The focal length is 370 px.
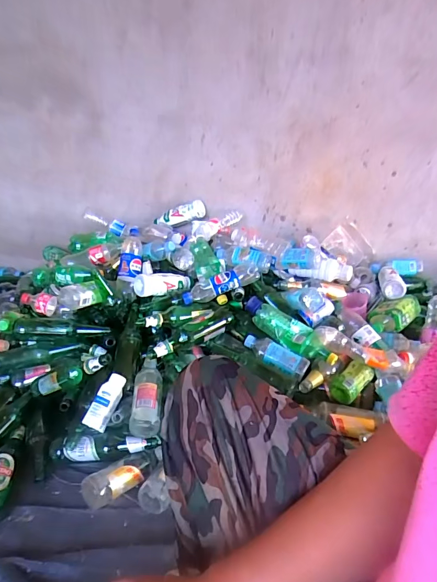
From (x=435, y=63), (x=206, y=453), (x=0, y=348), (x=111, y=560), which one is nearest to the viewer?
(x=206, y=453)

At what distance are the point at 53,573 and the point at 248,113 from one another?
1.280 metres

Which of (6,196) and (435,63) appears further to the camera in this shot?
(6,196)

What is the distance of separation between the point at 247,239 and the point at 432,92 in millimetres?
703

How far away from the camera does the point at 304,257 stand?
1.129 meters

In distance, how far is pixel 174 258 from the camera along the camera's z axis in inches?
45.06

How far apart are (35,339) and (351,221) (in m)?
1.077

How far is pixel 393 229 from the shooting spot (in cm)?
132.1

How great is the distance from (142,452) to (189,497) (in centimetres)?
43.9

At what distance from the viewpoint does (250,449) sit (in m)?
0.430

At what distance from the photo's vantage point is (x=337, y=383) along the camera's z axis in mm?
914

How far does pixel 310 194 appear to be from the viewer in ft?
4.311

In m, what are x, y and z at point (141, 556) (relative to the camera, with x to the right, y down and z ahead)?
(-0.151, 0.520, 0.706)

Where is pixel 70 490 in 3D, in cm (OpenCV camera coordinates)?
(-34.0, 46.1, 82.5)

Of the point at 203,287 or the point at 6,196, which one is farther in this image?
the point at 6,196

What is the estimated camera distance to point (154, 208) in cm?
139.7

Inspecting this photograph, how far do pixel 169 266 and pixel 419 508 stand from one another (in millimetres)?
1101

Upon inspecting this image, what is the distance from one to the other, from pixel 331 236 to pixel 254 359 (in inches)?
23.03

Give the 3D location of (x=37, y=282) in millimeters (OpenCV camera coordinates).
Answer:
(-575, -26, 1153)

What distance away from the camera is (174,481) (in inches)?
18.82

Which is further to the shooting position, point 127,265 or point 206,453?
point 127,265

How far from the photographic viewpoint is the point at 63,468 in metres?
0.862

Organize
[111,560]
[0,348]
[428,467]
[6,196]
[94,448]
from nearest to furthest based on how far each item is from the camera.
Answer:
1. [428,467]
2. [111,560]
3. [94,448]
4. [0,348]
5. [6,196]
